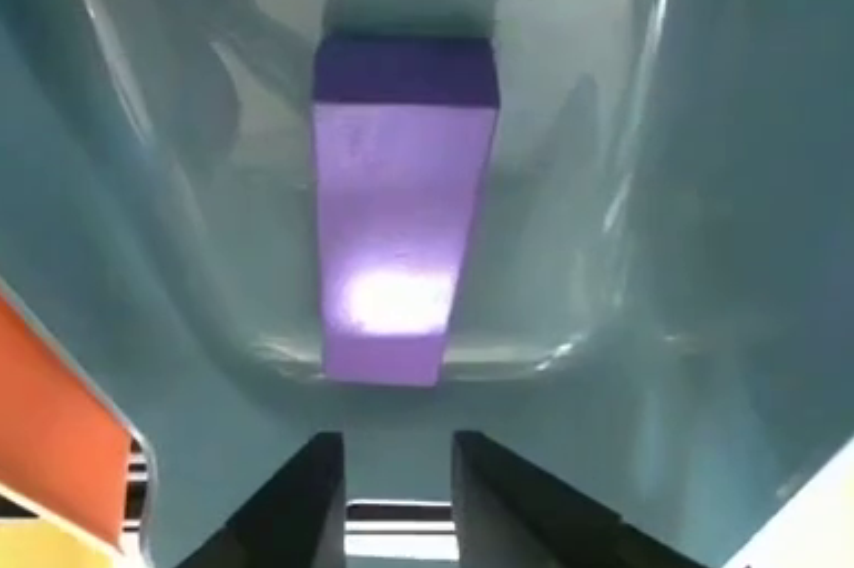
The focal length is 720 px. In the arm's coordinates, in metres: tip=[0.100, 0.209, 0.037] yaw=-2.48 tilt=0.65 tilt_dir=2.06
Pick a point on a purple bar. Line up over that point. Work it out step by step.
Purple bar: pixel (400, 205)
Spot straight below the gripper: (424, 301)
Offset right in the image ≈ -0.006 m
Offset up in the image ≈ 0.022 m
Image right, in the arm's axes = (cos(yaw), sin(yaw)) = (cos(-2.48), sin(-2.48)) = (-0.789, -0.614)
Image up, in the arm's axes = (-sin(yaw), cos(yaw)) = (0.614, -0.789)
Move = offset right * image right + offset up * image up = -0.006 * (-0.789, -0.614) + 0.022 * (0.614, -0.789) = (0.018, -0.014) m
New position = tip + move = (0.100, 0.209) + (0.018, -0.014) = (0.118, 0.195) m
Length of the move = sqrt(0.018^2 + (-0.014)^2) = 0.023 m
Already lined up (within 0.02 m)? 0.023 >= 0.02, so no
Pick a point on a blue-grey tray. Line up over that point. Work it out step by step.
Blue-grey tray: pixel (191, 194)
Spot straight below the gripper: (424, 301)
Offset right in the image ≈ -0.043 m
Offset up in the image ≈ 0.008 m
Image right, in the arm's axes = (cos(yaw), sin(yaw)) = (cos(-2.48), sin(-2.48)) = (-0.789, -0.614)
Image up, in the arm's axes = (-sin(yaw), cos(yaw)) = (0.614, -0.789)
Move = offset right * image right + offset up * image up = -0.043 * (-0.789, -0.614) + 0.008 * (0.614, -0.789) = (0.039, 0.020) m
New position = tip + move = (0.100, 0.209) + (0.039, 0.020) = (0.139, 0.229) m
Length of the move = sqrt(0.039^2 + 0.020^2) = 0.044 m
Already lined up (within 0.02 m)? 0.044 >= 0.02, so no
